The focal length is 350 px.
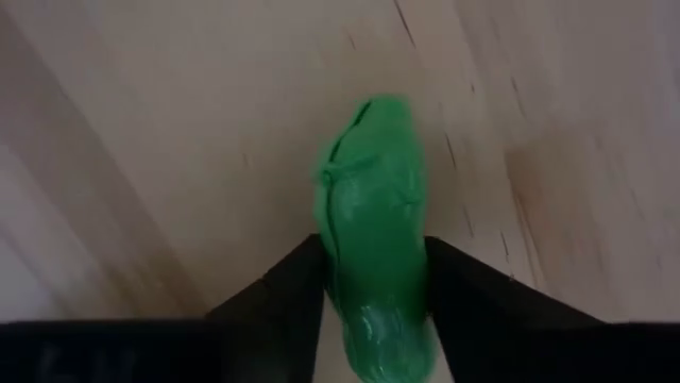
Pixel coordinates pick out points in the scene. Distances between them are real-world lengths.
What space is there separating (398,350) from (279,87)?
0.259 feet

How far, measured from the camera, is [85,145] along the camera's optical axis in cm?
10.3

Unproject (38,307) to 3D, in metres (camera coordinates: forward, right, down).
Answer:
(0.120, -0.107, 0.040)

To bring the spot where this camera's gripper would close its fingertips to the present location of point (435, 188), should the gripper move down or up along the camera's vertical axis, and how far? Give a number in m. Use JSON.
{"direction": "up", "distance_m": 0.021}

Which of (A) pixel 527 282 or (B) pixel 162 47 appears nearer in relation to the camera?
(B) pixel 162 47

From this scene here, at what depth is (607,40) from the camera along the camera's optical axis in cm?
9.2

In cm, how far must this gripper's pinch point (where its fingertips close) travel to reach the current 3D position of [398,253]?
2.3

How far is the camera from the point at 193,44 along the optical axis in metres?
0.09

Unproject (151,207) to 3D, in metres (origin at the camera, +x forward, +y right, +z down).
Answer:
(0.108, -0.061, 0.004)

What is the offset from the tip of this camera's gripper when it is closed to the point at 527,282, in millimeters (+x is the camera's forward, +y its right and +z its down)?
(5, 52, 10)

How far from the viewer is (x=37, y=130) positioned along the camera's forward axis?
0.333 feet

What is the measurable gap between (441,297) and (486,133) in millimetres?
49

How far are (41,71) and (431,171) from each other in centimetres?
11.6

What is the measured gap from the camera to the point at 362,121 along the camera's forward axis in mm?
92

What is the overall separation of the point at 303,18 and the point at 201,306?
0.322 feet

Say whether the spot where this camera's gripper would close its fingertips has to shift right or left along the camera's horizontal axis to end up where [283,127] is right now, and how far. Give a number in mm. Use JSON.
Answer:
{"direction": "left", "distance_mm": 27}

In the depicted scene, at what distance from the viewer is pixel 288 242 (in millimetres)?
111

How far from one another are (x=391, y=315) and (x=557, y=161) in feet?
0.22

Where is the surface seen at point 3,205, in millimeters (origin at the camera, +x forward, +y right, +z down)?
(109, -108, 4)

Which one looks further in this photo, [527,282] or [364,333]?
[527,282]

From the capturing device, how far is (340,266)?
0.09 metres

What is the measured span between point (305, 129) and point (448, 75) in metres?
0.04

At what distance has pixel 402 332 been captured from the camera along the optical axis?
91 millimetres

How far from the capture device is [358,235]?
8.7 cm
